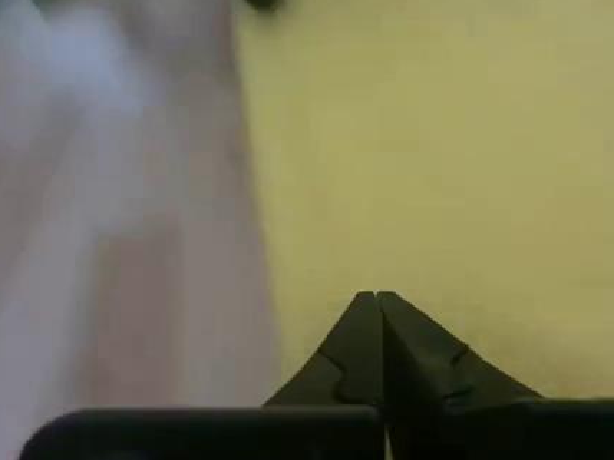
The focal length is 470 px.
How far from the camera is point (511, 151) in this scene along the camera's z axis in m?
0.149

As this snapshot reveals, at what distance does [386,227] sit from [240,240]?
0.048 meters

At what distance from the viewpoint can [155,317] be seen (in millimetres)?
146

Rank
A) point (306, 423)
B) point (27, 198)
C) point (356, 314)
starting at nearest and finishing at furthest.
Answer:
point (306, 423), point (356, 314), point (27, 198)

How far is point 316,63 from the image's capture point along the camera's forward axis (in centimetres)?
20.4

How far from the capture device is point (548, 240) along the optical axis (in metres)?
0.127

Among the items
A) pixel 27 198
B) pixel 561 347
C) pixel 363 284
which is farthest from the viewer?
pixel 27 198

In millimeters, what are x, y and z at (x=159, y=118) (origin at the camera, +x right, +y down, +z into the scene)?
(-65, -50, 211)

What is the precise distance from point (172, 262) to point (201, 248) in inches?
0.42

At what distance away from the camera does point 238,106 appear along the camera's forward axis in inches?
7.90

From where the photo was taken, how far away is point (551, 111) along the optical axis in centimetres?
15.4

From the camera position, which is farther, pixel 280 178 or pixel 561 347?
pixel 280 178

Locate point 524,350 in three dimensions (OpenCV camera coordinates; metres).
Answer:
(0.054, 0.030, 0.112)

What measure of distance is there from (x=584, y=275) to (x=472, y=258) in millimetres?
29

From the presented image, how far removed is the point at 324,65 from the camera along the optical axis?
0.661 ft

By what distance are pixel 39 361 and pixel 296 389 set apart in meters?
0.119

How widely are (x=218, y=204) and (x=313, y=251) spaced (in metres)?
0.043

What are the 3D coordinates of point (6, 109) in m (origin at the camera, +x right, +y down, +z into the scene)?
(-0.159, -0.064, 0.252)

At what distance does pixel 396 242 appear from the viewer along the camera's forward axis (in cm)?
14.0

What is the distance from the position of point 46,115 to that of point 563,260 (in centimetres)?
24.0

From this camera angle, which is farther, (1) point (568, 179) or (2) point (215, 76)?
(2) point (215, 76)

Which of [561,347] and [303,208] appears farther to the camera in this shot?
[303,208]

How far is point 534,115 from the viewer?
0.508 ft
